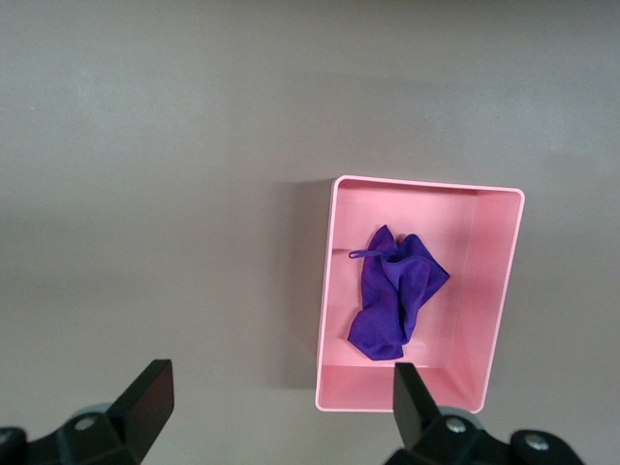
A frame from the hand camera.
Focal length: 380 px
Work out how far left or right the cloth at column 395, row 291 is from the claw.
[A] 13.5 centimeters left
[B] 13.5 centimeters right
[B] 13.5 centimeters right
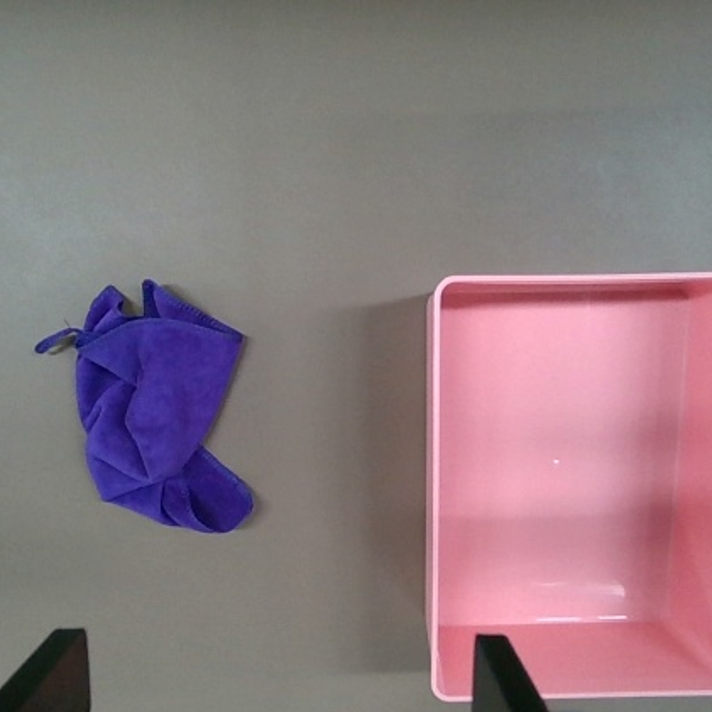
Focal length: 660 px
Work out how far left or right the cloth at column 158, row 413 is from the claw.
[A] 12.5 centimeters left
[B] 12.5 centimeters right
[A] 12.5 centimeters left
